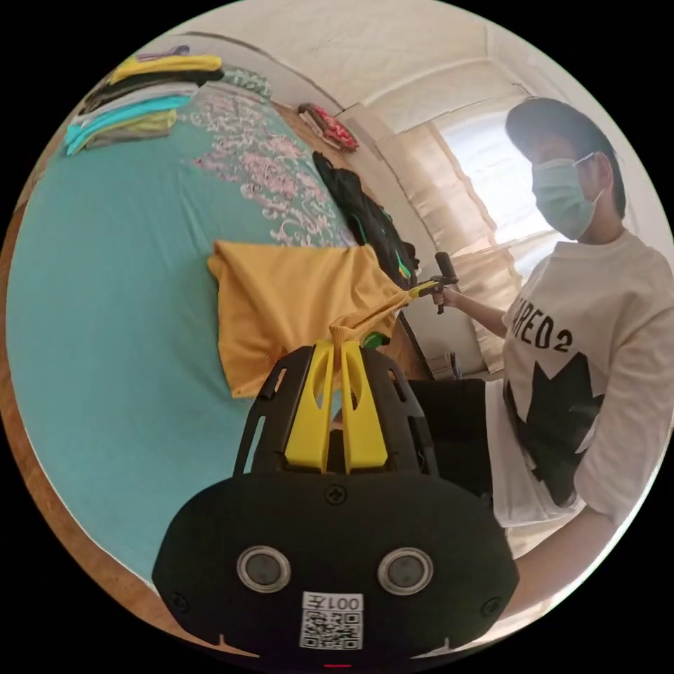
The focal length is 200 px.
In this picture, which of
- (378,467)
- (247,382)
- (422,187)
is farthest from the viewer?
(422,187)

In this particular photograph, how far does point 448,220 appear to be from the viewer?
135.8 centimetres

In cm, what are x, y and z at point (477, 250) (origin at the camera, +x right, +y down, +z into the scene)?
(121.7, -82.1, 139.9)

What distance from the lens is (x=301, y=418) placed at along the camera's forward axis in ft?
0.247

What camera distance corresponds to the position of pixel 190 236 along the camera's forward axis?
0.710 feet

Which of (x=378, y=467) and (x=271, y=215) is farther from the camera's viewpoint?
(x=271, y=215)

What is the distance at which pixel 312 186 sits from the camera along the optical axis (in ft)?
1.869

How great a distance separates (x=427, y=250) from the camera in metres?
1.539

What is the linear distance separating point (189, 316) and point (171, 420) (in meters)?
0.120

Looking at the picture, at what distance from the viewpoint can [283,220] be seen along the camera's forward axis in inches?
15.34

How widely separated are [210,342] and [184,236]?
17.2 cm

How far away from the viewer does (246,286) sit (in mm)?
232

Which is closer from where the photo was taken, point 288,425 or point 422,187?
point 288,425

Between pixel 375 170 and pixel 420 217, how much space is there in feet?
1.915

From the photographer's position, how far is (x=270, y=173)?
1.333 feet

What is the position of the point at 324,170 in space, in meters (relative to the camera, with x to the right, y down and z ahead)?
(-0.077, -0.790, 0.698)

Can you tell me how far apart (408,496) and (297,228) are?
1.656ft

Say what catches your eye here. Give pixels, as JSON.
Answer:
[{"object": "person", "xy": [596, 394]}, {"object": "orange long-sleeve shirt", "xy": [281, 309]}, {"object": "teal bedspread", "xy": [113, 281]}]
